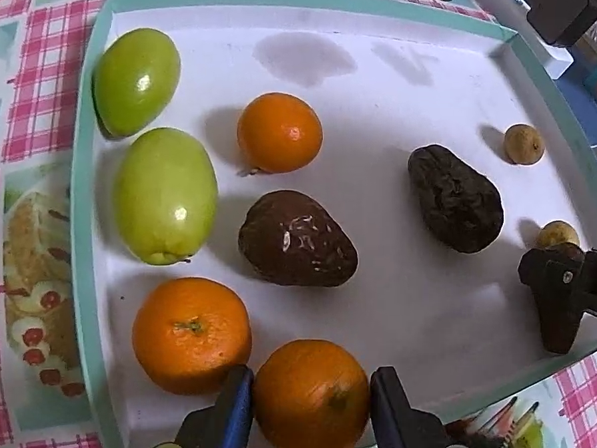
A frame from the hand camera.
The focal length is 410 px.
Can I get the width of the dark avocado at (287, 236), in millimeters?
41 mm.
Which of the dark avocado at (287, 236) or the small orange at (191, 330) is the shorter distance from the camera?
The small orange.
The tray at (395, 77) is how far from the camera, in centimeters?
22.5 cm.
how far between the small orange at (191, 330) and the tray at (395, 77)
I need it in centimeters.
19.4 cm.
